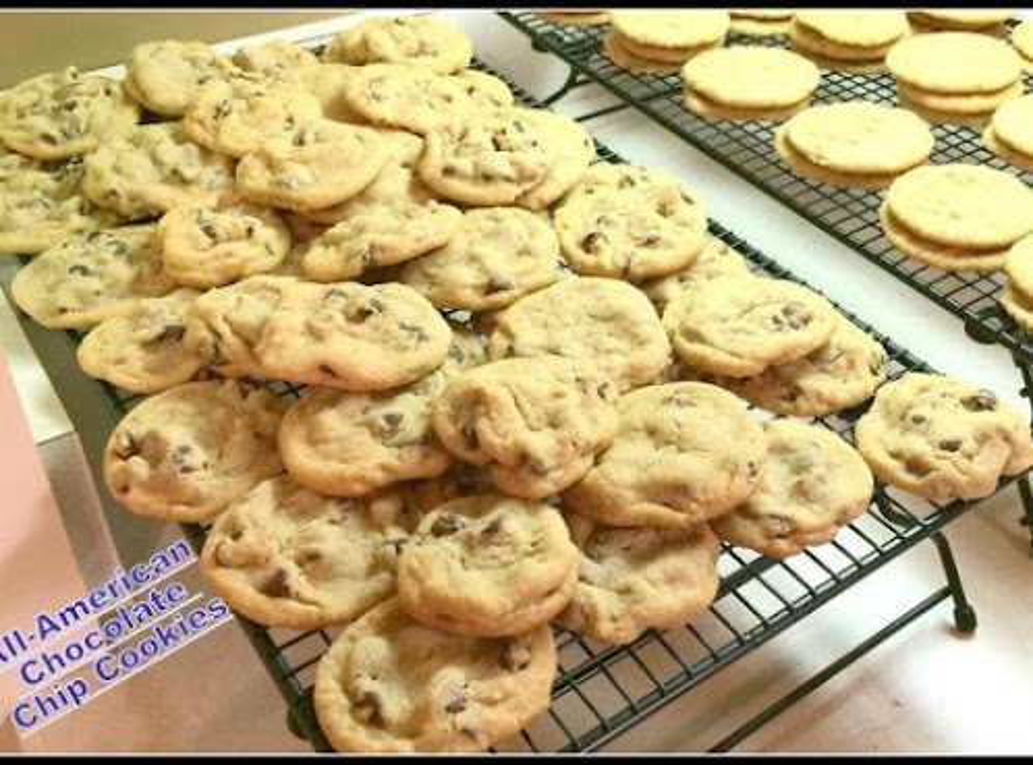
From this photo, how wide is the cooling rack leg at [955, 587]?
Roughly 5 mm
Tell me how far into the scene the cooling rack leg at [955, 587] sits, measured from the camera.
Roughly 686 mm
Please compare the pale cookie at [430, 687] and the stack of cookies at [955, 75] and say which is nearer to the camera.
The pale cookie
